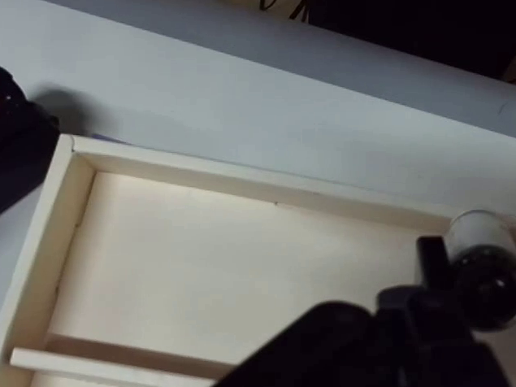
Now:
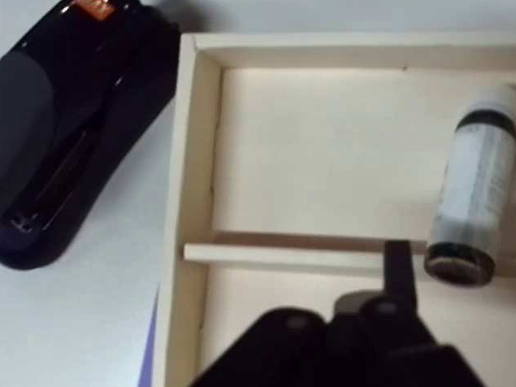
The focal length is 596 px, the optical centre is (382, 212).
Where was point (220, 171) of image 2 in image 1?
[71, 271]
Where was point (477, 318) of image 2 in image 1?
out of view
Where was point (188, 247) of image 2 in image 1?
[17, 352]
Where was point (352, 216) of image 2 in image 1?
[200, 337]
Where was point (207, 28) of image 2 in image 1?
[87, 127]
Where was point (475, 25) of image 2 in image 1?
[346, 176]
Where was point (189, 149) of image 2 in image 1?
[42, 247]
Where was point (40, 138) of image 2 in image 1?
out of view
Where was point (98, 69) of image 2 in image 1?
out of view
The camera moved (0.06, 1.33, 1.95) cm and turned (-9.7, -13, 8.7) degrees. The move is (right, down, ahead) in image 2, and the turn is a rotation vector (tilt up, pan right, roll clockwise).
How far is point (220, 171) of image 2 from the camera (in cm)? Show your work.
Same point in image 1: (71, 271)
Lens distortion: small
With the camera's turn undone = (71, 271) rotated by (9.7, 13, -8.7) degrees = (232, 202)
Disparity in y = 202 - 171 = 31 px
Pixels from centre = 202 - 212 = -10 px
Depth = (focal length * move down - pixels from centre * move ahead) / disparity = (596 * 1.33 - (-10) * 1.95) / 31 = (792.68 - (-19.5)) / 31 = 812.18 / 31 = 26.2 cm
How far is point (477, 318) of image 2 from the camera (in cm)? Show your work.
Same point in image 1: out of view, so can't triangulate
Depth: about 24.0 cm
